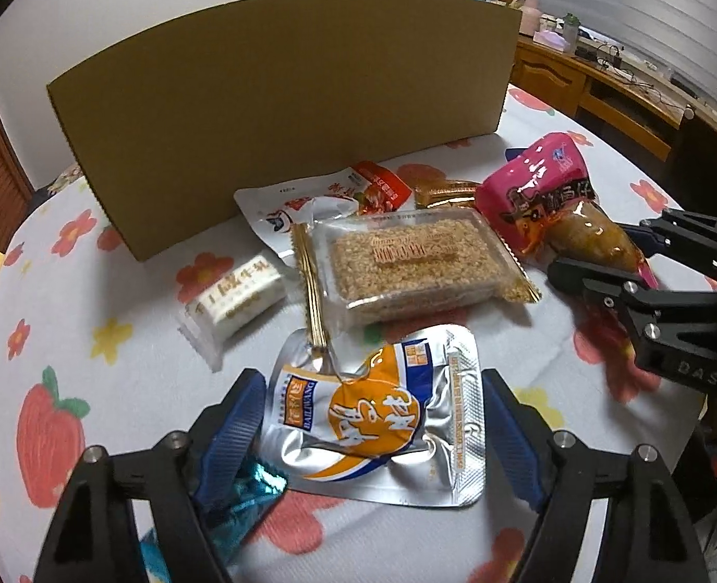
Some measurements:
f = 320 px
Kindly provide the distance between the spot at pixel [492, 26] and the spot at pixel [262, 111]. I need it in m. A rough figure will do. 0.17
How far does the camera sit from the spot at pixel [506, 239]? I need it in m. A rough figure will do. 0.15
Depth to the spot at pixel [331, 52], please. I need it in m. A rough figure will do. 0.13
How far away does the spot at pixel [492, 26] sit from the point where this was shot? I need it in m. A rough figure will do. 0.15
